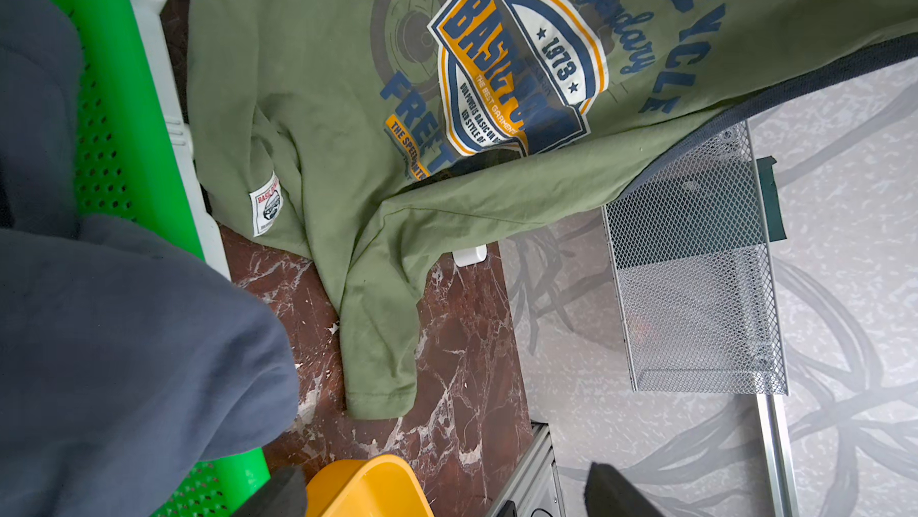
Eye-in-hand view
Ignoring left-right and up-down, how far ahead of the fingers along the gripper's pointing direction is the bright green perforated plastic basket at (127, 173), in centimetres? 9.6 centimetres ahead.
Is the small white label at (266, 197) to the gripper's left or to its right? For the small white label at (266, 197), it's left.
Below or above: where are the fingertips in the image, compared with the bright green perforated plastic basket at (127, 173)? The fingertips appear below the bright green perforated plastic basket at (127, 173) in the image.
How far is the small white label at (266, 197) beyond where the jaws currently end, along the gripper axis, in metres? 0.195 metres along the approach axis.
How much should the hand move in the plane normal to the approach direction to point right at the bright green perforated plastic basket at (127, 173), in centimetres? Move 14.2 centimetres left and 6.3 centimetres up.
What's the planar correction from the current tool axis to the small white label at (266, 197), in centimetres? The gripper should go 13.4 centimetres left and 3.1 centimetres up.
